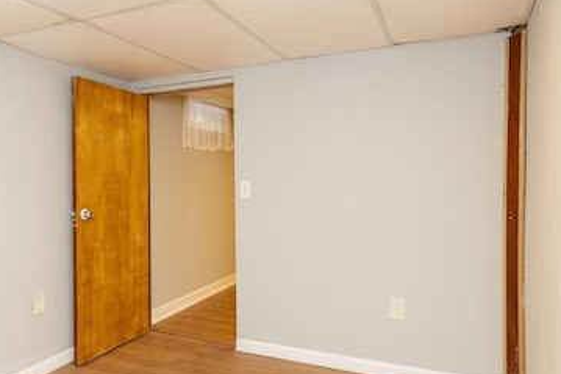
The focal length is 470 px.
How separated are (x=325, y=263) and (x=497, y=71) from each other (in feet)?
4.82

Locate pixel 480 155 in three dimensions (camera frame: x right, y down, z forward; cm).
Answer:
(109, -17, 289)

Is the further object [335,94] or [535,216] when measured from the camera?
[335,94]

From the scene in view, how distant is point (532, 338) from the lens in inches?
95.8

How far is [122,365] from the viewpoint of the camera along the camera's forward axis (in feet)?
9.75

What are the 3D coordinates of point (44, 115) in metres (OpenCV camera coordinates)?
(-1.51, -0.46, 2.79)

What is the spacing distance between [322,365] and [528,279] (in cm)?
131

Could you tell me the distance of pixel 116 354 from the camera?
124 inches

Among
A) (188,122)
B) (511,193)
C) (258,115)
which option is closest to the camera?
(511,193)

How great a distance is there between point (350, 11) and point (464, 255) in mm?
1528

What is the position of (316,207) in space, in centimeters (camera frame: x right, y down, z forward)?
(21, 14, 318)

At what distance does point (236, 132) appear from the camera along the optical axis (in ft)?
10.9

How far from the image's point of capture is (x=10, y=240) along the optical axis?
8.32 ft

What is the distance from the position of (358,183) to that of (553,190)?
1.32 meters

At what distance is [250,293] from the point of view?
10.9 feet

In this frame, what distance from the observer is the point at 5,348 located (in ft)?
8.18

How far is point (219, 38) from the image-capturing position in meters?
2.61

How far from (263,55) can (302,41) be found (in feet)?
1.14

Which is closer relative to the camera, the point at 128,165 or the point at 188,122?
the point at 128,165

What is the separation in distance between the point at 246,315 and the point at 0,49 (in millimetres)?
2342

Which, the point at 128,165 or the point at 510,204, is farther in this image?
the point at 128,165

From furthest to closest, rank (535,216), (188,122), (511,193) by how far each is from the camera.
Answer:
(188,122), (511,193), (535,216)

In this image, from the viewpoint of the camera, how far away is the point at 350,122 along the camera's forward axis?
3.11 meters
